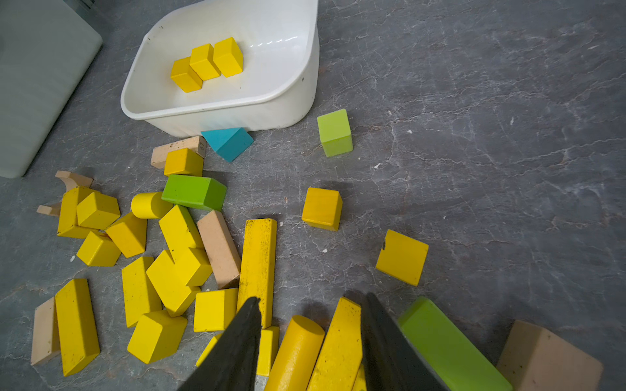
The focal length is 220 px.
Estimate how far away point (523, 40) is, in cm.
22.6
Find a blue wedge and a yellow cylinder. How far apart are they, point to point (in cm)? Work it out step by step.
Blue wedge: at (228, 142), depth ≈ 25.3 cm
Yellow cylinder: at (297, 349), depth ≈ 16.9 cm
Gap across the image ≈ 18.6 cm
Depth gap = 25.3 - 16.9 = 8.4 cm
Straight-line distance = √(gap across the image² + depth gap²) = √(18.6² + 8.4²) = 20.4 cm
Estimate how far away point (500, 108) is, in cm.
21.0
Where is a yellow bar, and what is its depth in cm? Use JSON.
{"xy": [341, 341], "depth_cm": 17.3}
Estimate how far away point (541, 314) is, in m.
0.157
